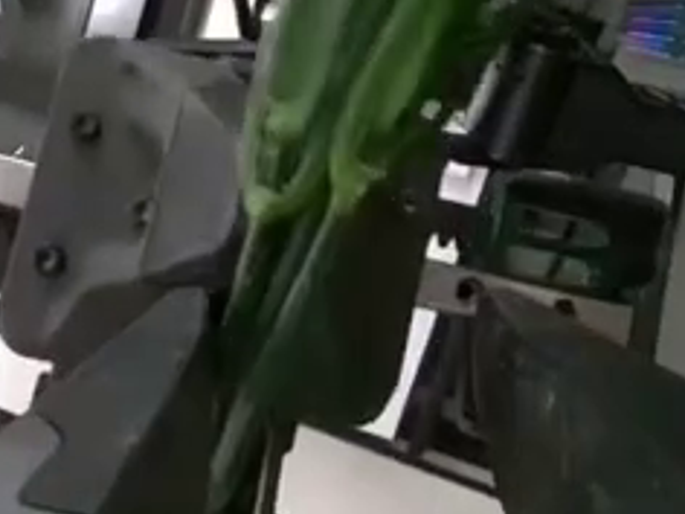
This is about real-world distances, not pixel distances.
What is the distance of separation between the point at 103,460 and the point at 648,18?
1198 mm

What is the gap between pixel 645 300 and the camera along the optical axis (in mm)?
223

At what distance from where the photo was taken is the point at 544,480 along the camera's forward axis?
8.9cm

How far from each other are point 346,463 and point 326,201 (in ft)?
10.893

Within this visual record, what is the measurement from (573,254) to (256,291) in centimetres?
10.8

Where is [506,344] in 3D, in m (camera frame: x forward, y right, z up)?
(0.095, 0.016, -0.008)

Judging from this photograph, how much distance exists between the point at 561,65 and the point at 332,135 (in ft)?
1.349

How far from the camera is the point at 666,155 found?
21.37 inches

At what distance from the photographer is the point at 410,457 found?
335.5 cm

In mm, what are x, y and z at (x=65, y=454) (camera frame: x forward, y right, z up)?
(66, -19, -14)

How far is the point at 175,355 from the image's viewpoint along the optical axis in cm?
8.4

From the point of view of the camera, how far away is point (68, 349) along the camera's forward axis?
6.49 inches

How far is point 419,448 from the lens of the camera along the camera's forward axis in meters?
3.318

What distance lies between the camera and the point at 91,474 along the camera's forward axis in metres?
0.063

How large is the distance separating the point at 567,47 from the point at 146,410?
46.5 centimetres

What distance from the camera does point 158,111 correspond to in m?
0.161

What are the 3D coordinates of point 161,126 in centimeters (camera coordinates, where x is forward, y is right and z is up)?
(16.0, -3.2, 2.3)
